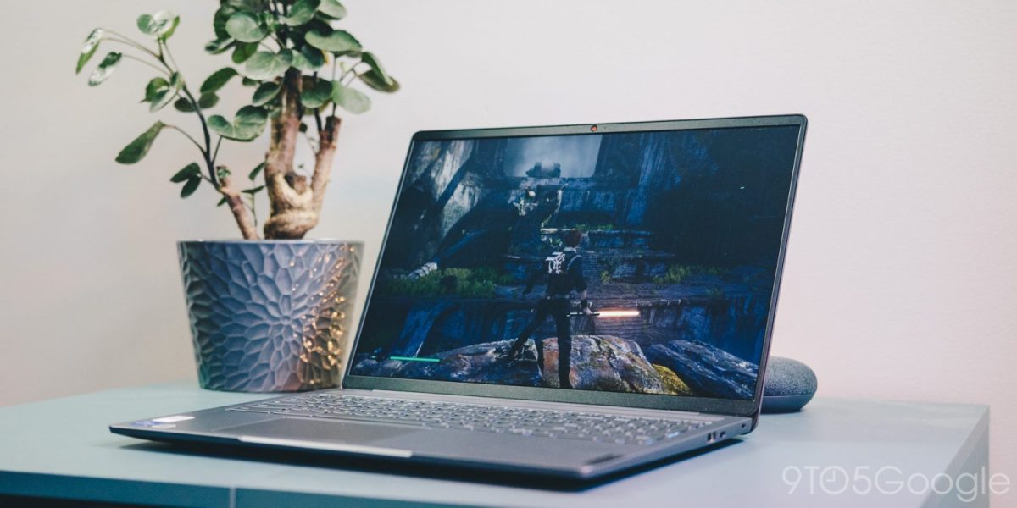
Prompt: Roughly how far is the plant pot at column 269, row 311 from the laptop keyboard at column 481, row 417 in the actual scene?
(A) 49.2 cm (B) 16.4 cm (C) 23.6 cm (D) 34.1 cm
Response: C

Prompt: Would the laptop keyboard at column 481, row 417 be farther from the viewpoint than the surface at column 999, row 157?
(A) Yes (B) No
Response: B

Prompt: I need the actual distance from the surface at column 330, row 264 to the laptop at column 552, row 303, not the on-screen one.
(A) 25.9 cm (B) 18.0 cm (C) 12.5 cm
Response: B

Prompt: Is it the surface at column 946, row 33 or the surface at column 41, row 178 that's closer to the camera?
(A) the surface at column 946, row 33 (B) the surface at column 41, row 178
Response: A

